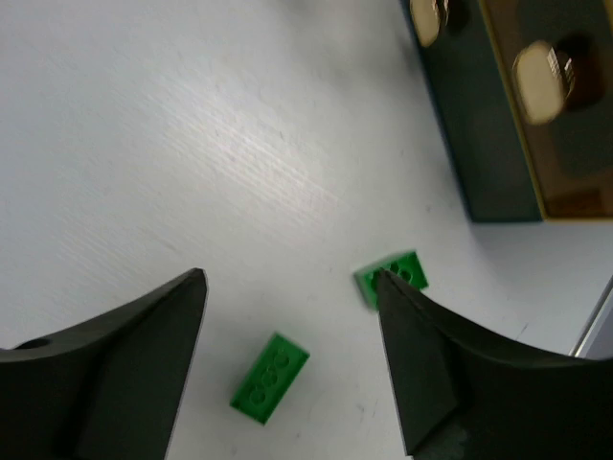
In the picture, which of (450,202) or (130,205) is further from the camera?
(450,202)

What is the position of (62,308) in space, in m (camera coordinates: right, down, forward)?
(-0.177, 0.052, 0.269)

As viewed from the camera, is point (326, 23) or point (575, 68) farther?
point (326, 23)

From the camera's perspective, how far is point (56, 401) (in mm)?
61

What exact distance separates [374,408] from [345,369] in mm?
43

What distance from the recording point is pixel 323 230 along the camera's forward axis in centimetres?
30.1

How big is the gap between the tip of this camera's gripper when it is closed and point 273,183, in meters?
0.156

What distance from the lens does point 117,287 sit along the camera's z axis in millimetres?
275

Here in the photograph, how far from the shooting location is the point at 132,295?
0.908ft

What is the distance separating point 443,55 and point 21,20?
30.5 cm

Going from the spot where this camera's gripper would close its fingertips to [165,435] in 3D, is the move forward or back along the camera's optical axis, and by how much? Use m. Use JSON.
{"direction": "back", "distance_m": 0.040}

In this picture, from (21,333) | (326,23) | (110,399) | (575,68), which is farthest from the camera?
(326,23)

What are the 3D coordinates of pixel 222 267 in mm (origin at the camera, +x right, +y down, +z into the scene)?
(-64, 25, 288)

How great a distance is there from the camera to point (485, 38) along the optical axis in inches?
9.39

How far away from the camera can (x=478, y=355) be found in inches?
2.68

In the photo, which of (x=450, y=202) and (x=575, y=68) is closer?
(x=575, y=68)

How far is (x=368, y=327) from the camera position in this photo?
308 millimetres

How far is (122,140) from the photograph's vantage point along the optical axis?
0.274 m

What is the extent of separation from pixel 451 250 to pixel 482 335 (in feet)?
0.826

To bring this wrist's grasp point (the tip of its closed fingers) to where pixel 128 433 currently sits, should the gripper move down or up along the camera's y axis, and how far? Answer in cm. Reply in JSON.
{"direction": "down", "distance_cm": 3.0}

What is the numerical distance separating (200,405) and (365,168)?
22.7 centimetres

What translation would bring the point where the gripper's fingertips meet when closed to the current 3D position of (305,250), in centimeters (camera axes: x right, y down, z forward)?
(0.5, -0.5, 14.9)

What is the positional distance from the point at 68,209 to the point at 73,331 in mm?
226

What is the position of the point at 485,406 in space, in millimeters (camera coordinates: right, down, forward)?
(30, 29, 62)

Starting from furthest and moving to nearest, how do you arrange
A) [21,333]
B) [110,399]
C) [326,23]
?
[326,23]
[21,333]
[110,399]

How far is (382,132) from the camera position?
1.011 feet
